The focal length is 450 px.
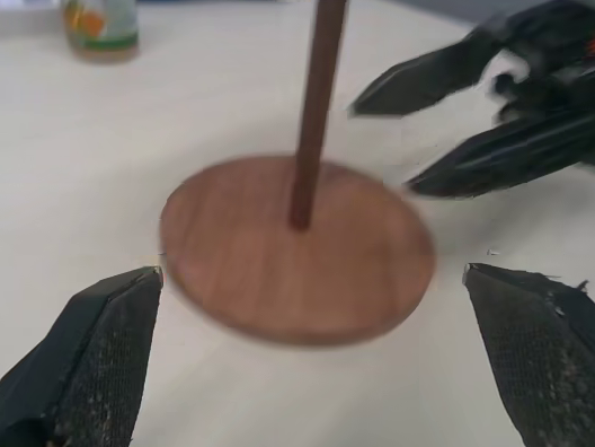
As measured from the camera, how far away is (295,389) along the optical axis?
165 mm

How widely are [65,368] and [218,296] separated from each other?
12.3 centimetres

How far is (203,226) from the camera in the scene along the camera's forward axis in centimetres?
21.3

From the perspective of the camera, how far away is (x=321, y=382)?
0.557 feet

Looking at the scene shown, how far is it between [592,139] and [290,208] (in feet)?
0.43

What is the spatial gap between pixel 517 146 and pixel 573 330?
121 millimetres

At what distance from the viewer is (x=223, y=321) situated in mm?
184

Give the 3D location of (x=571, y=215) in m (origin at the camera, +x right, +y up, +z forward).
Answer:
(0.173, 0.005, 0.289)

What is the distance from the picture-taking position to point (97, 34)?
391 millimetres

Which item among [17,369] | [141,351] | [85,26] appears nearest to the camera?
[17,369]

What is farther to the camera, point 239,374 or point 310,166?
point 310,166

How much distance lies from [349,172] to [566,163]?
4.61 inches

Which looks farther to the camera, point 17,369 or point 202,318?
point 202,318

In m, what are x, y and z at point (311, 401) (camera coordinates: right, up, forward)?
(0.005, -0.065, 0.162)

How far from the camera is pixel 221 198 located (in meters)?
0.23

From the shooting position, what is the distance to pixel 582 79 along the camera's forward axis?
0.606 feet

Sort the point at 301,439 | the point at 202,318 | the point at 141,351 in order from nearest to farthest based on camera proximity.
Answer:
the point at 141,351
the point at 301,439
the point at 202,318

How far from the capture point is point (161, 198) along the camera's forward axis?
0.825 ft

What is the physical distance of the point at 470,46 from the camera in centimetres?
23.1

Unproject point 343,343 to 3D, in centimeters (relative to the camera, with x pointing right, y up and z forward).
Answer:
(1.9, -5.0, 18.6)

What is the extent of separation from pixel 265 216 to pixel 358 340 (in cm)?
7.7

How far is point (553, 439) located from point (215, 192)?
0.628ft

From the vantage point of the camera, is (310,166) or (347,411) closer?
(347,411)
